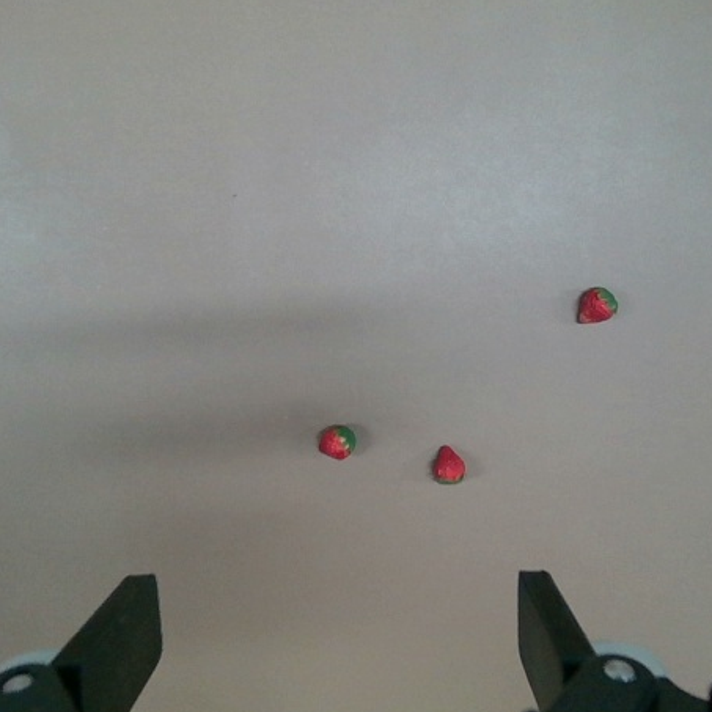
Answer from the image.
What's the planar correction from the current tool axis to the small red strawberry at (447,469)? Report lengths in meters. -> right by 0.079 meters, down by 0.092 meters
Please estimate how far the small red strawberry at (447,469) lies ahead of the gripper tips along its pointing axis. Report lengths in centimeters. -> 41.0 centimeters
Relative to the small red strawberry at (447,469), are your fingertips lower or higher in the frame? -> lower
